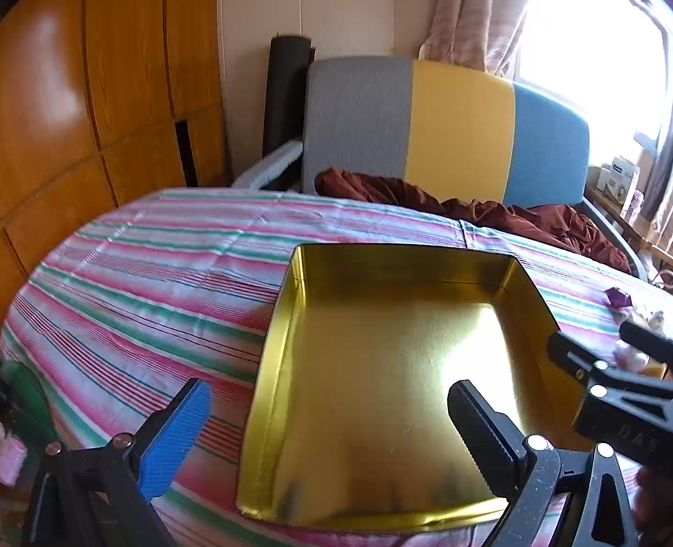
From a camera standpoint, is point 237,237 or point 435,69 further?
point 435,69

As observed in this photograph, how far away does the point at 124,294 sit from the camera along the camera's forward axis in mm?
332

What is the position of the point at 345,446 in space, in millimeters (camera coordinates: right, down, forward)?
(8, 137, 195)

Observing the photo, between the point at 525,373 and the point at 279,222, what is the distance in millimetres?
419

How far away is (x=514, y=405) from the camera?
21.4cm

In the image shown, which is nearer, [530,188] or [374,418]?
[374,418]

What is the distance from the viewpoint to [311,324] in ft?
0.971

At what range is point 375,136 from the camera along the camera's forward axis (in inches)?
35.69

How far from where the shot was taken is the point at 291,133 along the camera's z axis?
1.024m

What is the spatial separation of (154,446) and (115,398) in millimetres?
243

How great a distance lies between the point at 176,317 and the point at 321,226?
25.9 cm

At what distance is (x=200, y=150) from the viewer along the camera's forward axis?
3.543 feet

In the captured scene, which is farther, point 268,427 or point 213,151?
point 213,151

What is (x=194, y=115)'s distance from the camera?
0.976 m

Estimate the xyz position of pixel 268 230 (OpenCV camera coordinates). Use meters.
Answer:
(-0.109, -0.072, 0.450)

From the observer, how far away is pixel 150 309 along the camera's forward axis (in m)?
0.310

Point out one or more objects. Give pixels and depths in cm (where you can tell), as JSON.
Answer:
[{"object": "striped tablecloth", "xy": [146, 288], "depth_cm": 34.3}, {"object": "maroon cloth", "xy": [515, 214]}, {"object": "empty gold metal tin", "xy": [377, 343], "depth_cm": 27.7}]

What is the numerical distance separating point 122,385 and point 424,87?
1095mm
